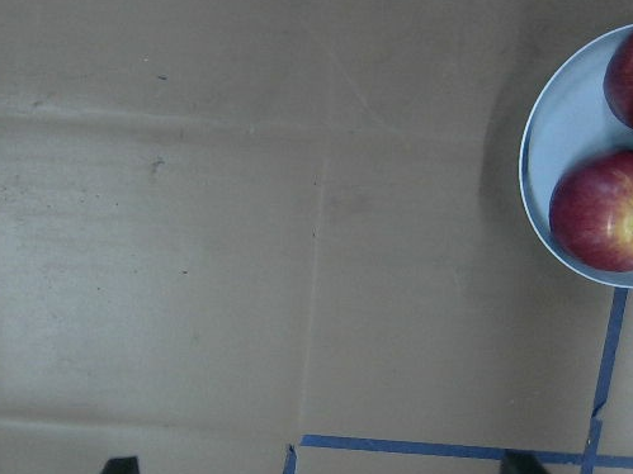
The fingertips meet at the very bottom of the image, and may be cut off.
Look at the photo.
Input: Which way, and how far, should the hand shift sideways to be centered on the apple seen at 613,205 in cm? Format: JSON Count right as positive.
Output: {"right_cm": 19.6}
Input: Approach-axis distance from fingertips to the apple seen at 613,205, please. Use cm. Format: JSON
Output: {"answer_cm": 21.1}
Input: On the wrist camera, does the arm need to shift up or down to be pointed dead at the apple seen at 613,205? Format: JSON
Output: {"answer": "up"}
